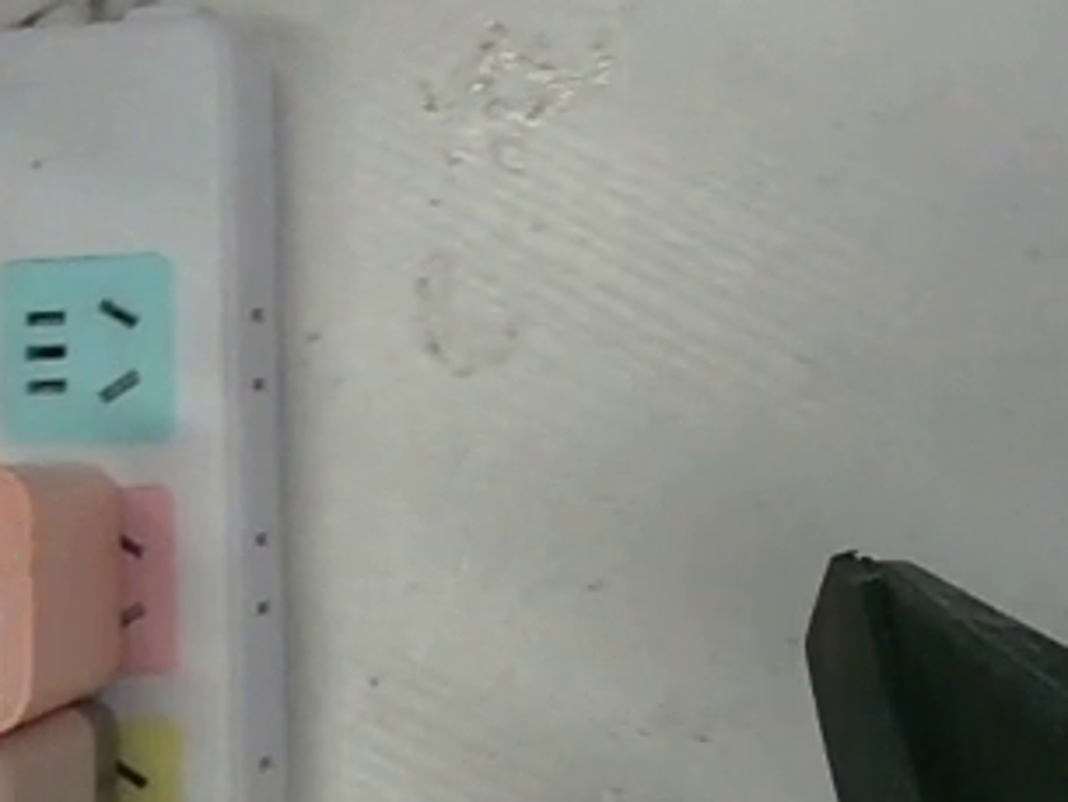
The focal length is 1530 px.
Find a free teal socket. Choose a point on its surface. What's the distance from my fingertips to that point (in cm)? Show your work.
Where the fingertips would meet: at (391, 580), depth ≈ 14.9 cm
Free teal socket: at (89, 306), depth ≈ 27.9 cm
Forward = object depth - fingertip depth = 27.9 - 14.9 = 13.0 cm
Right of the fingertips ≈ -5.8 cm
Down from the fingertips ≈ -3.4 cm
Total distance = √(forward² + right² + down²) = √(13.0² + (-5.8)² + (-3.4)²) = 14.6 cm
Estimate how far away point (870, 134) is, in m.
0.286
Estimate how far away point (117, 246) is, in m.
0.278
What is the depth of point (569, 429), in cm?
29.4
